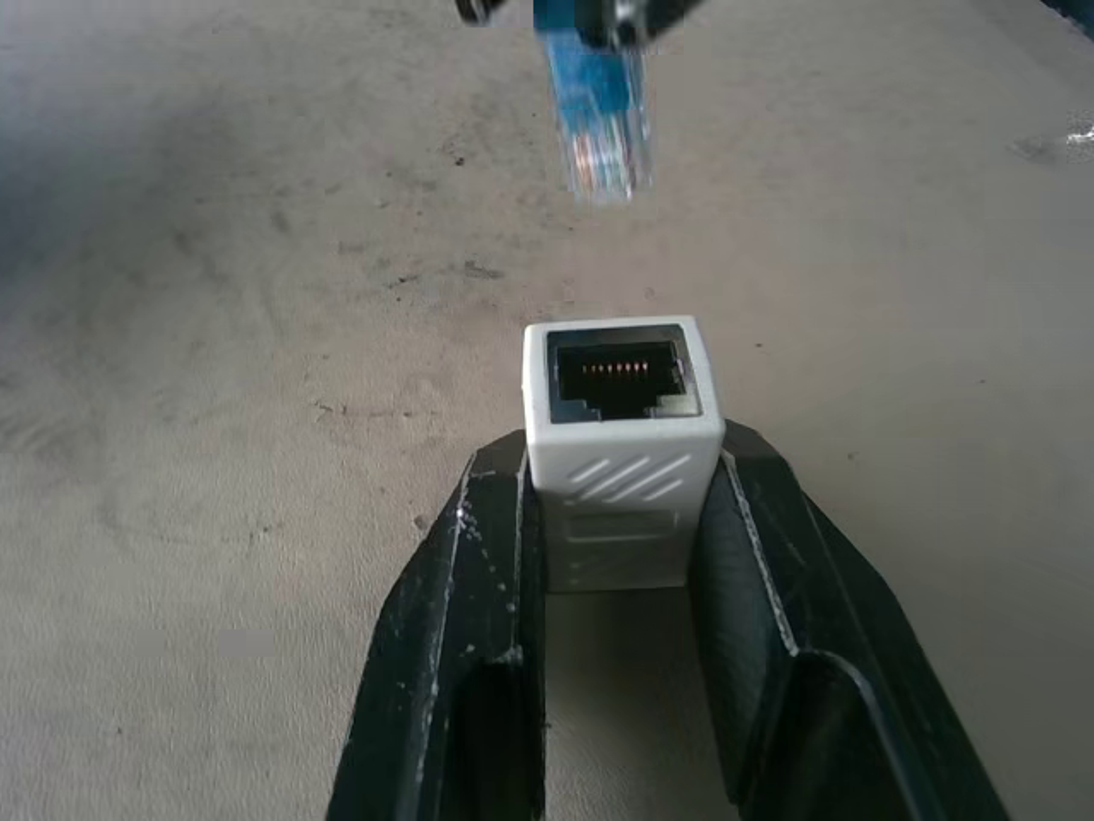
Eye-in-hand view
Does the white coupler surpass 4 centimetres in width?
No
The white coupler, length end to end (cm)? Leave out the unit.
3.5
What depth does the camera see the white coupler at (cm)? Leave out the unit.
7.2
